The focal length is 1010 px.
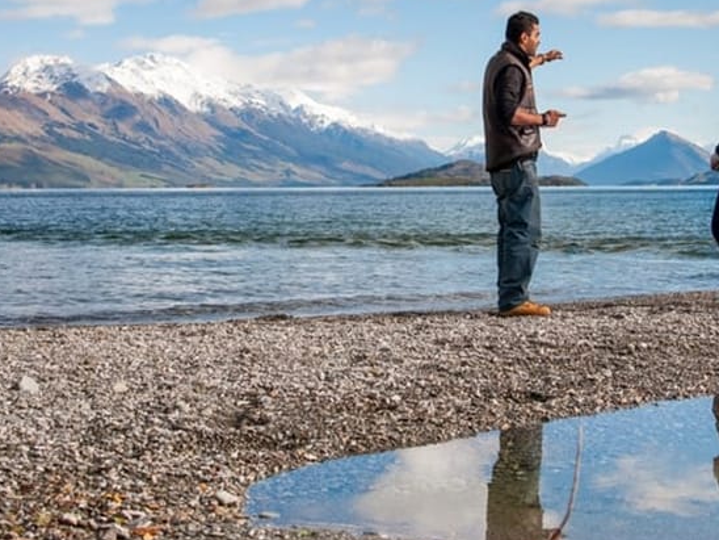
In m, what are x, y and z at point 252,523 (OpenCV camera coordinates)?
(-0.63, 1.50, 6.15)

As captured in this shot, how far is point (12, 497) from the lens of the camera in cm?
646

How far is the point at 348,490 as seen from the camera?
22.3 feet

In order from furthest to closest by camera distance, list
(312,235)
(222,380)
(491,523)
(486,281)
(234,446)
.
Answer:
(312,235), (486,281), (222,380), (234,446), (491,523)

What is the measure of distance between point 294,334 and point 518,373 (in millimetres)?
3660

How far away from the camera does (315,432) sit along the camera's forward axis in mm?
8090

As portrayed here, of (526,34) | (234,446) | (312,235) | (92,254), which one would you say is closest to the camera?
(234,446)

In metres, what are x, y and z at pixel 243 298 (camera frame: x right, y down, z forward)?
(-2.48, 0.61, 22.09)

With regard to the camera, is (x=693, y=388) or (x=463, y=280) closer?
(x=693, y=388)

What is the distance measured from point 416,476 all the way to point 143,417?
2.38 m

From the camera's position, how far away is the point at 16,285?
2551 centimetres

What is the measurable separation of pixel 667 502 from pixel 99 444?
4025 millimetres

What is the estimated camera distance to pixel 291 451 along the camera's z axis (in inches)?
304

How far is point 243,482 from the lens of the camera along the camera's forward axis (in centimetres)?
700

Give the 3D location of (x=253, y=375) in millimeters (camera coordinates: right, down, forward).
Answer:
(-991, 990, 9767)

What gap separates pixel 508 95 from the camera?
12948 mm

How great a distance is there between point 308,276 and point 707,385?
18100 millimetres

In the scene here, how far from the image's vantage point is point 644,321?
42.4ft

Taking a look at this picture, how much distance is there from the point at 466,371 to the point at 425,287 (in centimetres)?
1368

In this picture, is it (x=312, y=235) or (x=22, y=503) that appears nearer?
(x=22, y=503)

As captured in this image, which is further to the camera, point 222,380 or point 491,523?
point 222,380

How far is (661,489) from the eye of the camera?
6595 millimetres

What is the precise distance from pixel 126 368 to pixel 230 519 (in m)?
4.28
